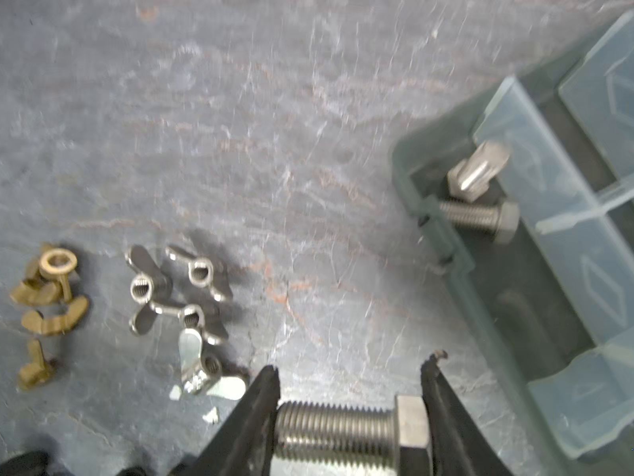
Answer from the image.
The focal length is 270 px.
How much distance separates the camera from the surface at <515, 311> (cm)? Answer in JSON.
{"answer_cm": 15.8}
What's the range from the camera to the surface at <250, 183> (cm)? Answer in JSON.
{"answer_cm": 20.7}
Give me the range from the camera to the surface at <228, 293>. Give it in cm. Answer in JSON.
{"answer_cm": 18.8}
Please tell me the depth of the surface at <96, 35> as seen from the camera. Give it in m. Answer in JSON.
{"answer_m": 0.253}
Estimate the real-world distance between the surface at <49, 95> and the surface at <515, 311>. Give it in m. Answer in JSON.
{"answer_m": 0.401}
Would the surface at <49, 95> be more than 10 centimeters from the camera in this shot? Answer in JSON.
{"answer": true}
